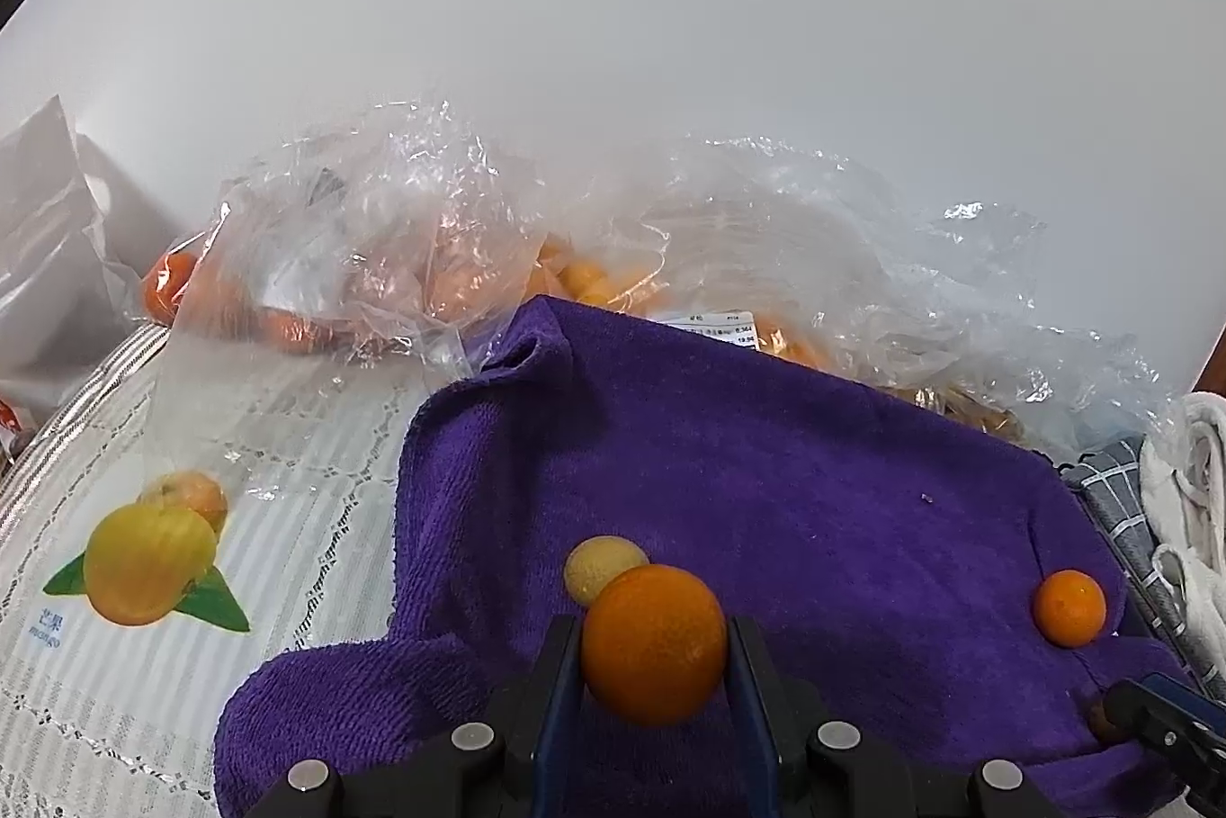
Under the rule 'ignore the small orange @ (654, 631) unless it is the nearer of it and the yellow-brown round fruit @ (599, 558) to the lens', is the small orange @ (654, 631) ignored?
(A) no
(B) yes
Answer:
A
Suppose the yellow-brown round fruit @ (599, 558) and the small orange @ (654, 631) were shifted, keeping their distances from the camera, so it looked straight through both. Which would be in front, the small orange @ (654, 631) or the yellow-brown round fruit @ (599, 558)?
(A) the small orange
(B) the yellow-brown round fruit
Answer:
A
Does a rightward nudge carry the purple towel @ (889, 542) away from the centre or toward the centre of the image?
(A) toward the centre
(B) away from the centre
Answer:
B
